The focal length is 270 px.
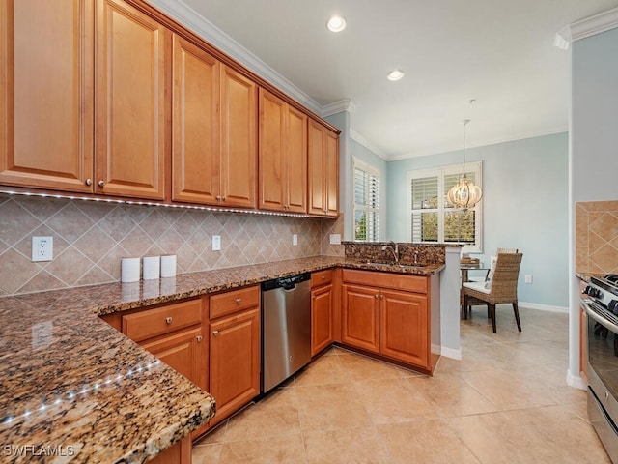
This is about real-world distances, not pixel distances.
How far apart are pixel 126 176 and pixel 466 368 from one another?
3018 mm

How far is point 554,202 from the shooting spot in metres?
4.12

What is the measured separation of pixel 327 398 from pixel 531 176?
463 cm

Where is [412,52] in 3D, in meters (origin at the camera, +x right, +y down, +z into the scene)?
(0.94, -1.62, 2.43)

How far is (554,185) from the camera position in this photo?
4.11 meters

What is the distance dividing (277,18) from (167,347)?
7.76 ft

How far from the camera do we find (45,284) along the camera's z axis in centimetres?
145

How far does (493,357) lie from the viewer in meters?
2.65

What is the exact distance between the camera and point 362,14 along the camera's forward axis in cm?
200

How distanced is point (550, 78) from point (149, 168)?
3.90 metres

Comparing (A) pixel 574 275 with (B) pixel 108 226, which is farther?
(A) pixel 574 275

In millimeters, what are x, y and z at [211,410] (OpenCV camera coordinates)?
(-185, 339, 513)

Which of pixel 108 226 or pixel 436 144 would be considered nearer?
pixel 108 226

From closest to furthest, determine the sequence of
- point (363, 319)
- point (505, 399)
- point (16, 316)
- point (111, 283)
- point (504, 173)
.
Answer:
point (16, 316) < point (111, 283) < point (505, 399) < point (363, 319) < point (504, 173)

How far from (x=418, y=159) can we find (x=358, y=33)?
3714 millimetres

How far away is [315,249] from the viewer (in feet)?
11.2

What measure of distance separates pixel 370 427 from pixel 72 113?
238 cm

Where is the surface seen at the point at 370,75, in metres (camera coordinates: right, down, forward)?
(0.63, -1.61, 2.79)

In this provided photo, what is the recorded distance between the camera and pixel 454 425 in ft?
5.65

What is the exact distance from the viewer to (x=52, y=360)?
0.68 metres

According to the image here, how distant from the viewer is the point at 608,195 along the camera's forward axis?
2.02m

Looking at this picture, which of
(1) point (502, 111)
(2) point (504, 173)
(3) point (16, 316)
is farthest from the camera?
(2) point (504, 173)

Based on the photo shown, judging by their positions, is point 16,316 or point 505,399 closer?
point 16,316
